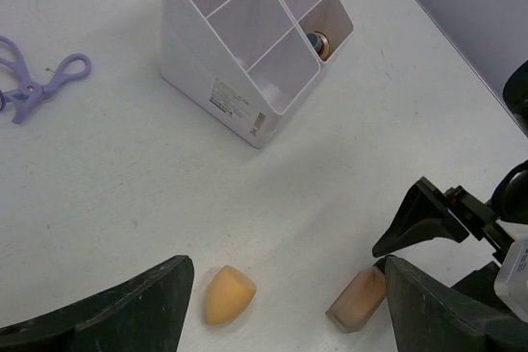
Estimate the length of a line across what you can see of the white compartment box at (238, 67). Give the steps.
Actual size ≈ 17.7 cm
Edges: (161, 67), (325, 67)
Size in pixels = 325 - 161 = 164 px
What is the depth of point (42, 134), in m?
0.35
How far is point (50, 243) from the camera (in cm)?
32.1
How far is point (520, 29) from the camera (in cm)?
63.2
